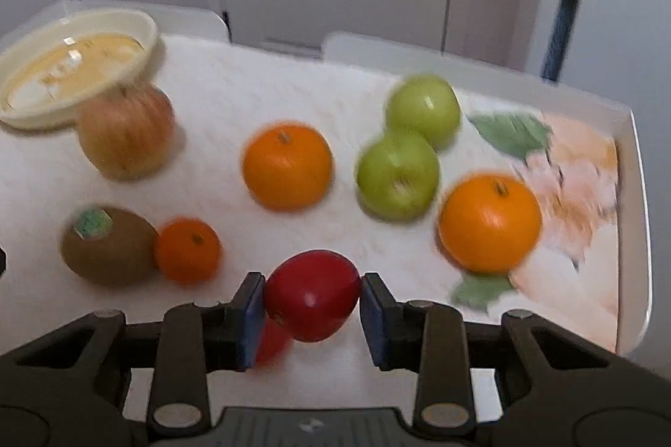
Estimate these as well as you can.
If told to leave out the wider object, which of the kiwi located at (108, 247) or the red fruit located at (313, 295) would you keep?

the red fruit

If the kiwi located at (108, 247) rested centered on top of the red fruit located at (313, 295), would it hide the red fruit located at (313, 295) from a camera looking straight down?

yes

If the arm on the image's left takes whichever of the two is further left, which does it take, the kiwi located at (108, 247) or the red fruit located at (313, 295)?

the kiwi

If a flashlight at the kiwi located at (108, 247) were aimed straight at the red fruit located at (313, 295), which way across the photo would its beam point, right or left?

right

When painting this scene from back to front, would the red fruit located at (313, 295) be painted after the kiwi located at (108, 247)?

yes

